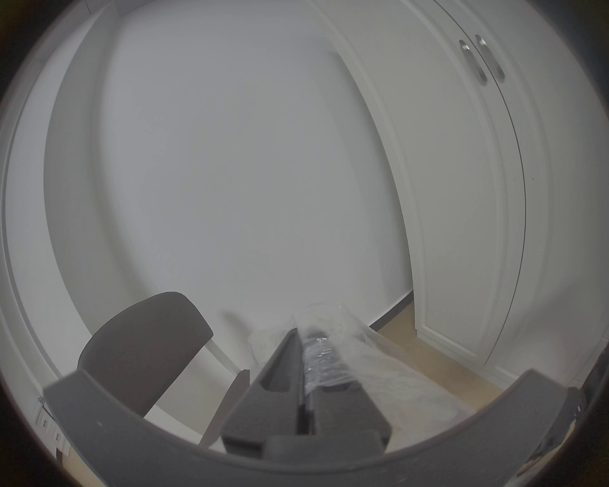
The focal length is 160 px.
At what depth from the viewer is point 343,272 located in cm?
73.8

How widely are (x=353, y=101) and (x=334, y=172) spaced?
43.4cm

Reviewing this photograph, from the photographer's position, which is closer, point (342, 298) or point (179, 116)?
point (179, 116)

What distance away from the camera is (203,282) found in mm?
542

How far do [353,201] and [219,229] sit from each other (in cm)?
57.2

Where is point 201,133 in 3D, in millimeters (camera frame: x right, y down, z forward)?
(-375, -406, 471)

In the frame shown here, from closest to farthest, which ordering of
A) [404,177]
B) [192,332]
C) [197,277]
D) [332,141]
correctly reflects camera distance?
[192,332] → [404,177] → [197,277] → [332,141]

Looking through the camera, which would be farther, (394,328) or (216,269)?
(394,328)

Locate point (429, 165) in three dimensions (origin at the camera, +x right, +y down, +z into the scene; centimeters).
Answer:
(35.5, -22.0, 36.2)

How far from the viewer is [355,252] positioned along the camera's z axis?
0.748 m

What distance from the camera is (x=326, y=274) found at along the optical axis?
70.8cm

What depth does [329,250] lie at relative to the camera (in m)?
0.699

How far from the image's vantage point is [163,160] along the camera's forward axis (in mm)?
438

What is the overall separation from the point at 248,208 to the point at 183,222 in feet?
0.797

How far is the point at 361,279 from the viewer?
780 mm

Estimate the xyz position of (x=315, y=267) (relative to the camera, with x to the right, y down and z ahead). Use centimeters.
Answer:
(5.1, 9.8, 68.6)

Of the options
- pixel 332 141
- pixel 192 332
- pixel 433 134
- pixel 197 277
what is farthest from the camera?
pixel 332 141

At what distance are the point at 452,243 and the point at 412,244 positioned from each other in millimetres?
159

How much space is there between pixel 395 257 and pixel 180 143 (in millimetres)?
1135

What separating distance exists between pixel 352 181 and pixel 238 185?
19.24 inches

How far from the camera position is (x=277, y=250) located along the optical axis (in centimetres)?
62.5

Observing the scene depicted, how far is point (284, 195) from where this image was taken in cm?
60.8

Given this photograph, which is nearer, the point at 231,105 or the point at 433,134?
the point at 433,134
